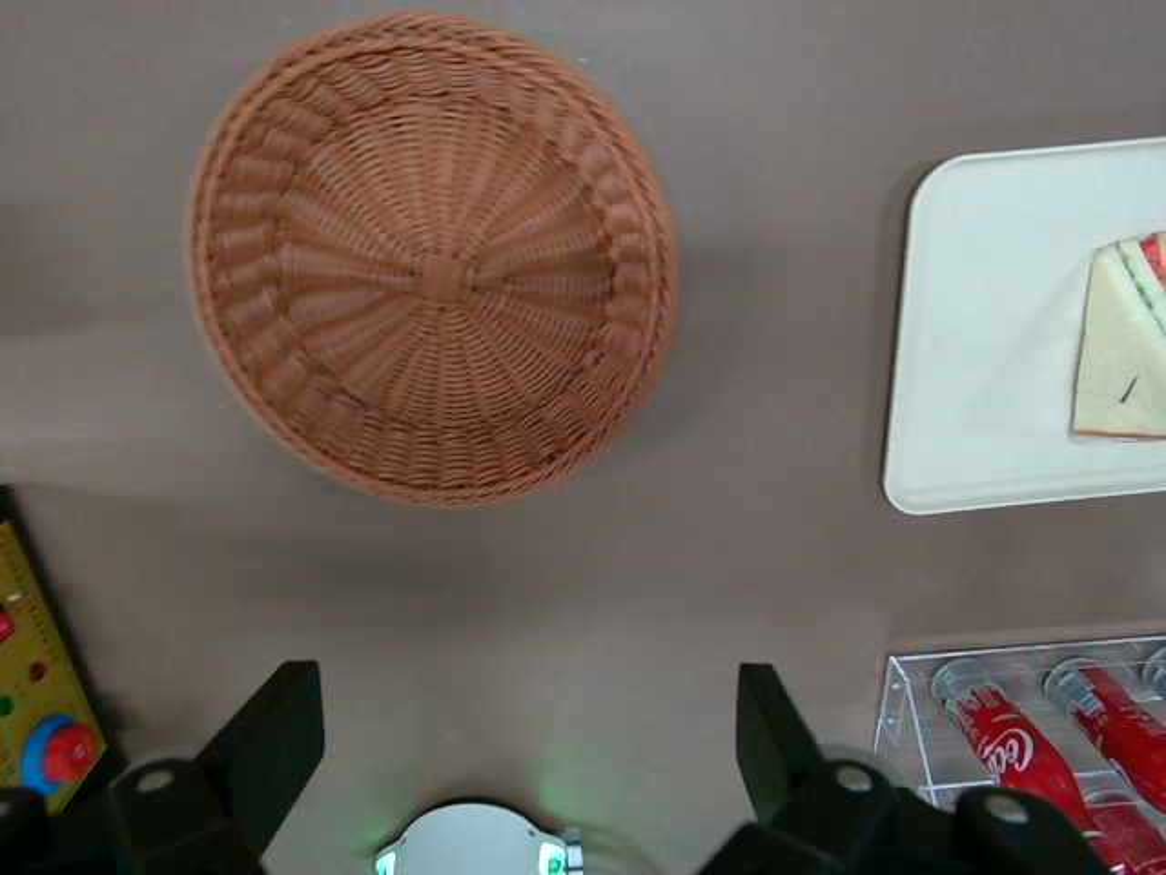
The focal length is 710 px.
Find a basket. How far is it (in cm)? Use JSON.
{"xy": [434, 256], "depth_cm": 46.0}
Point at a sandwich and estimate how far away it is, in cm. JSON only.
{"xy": [1121, 349], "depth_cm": 51.5}
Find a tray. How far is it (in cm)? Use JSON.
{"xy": [984, 329], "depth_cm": 50.5}
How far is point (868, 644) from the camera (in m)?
0.621
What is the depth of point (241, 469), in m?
0.528
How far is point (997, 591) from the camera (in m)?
0.604
